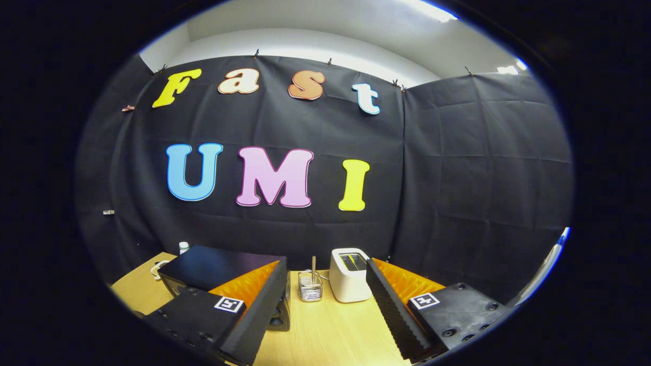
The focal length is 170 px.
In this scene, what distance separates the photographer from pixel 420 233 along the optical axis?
3.018 feet

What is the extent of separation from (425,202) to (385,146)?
48.4 cm

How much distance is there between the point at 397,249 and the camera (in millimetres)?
1014

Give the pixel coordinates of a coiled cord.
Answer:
[158, 269]

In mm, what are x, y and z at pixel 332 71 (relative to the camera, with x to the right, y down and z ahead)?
(46, -882, 947)

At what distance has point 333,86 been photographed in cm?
94.6

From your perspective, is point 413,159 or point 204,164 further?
point 413,159

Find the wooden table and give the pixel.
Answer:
(327, 336)

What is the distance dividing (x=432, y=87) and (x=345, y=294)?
1.502 meters

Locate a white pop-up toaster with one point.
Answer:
[350,274]

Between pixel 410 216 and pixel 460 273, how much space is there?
1.805 ft

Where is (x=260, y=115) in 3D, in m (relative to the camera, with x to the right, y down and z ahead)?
(-0.343, -0.413, 0.807)

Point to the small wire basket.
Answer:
(311, 287)

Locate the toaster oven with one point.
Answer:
(212,268)

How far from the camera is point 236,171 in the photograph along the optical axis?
775mm

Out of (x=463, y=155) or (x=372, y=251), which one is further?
(x=372, y=251)

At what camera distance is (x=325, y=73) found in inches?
36.58

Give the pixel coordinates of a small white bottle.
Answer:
[183,247]

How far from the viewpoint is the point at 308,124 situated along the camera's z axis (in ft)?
2.941

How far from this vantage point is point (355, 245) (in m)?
0.977

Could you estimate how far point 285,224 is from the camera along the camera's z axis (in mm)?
849

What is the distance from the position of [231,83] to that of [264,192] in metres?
0.772
